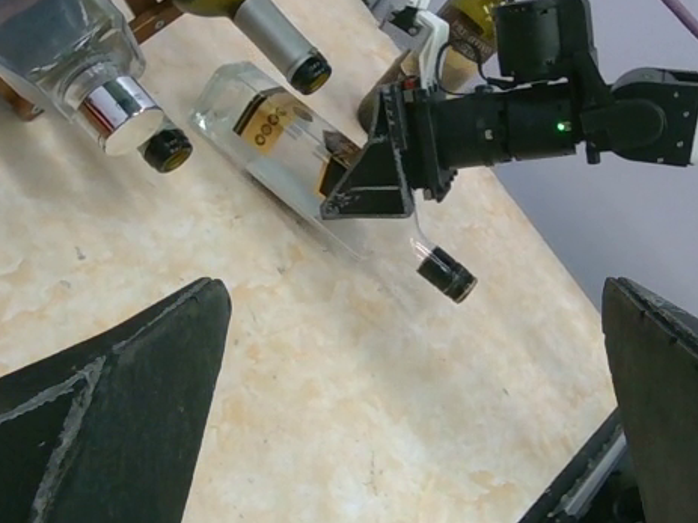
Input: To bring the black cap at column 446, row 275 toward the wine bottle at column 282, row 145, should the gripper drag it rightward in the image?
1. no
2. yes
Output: 1.
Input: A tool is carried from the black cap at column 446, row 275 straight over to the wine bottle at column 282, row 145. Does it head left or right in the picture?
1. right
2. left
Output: 2.
